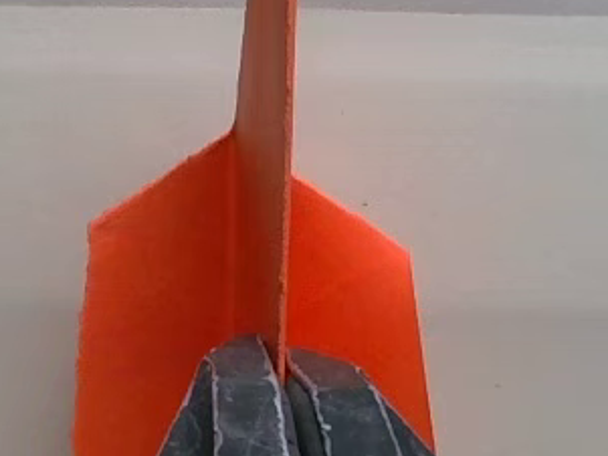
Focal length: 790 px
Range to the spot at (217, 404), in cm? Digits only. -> 7.2
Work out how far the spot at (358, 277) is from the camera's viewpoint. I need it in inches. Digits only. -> 5.2
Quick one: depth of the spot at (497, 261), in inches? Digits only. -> 5.7
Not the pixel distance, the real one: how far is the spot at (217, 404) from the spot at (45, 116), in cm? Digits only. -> 8.0
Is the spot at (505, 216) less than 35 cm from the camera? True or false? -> True.
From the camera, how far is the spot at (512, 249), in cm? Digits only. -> 14.5
